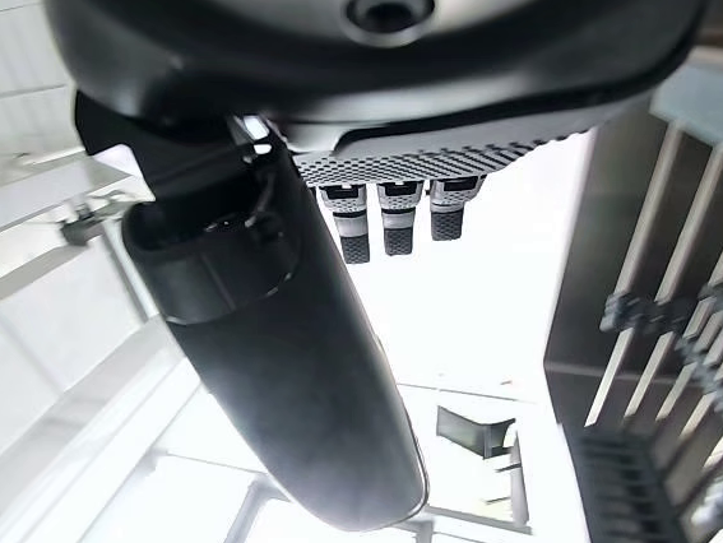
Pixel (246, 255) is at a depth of 55 mm.
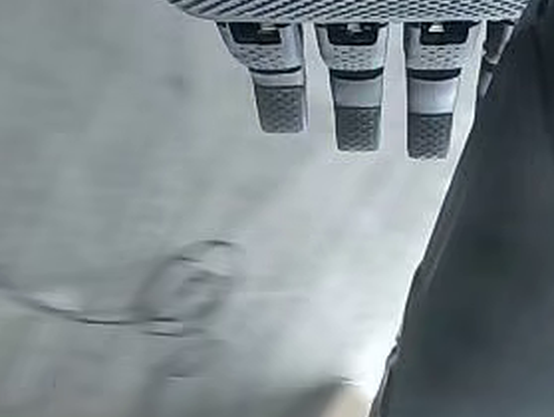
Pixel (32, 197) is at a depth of 907 mm.
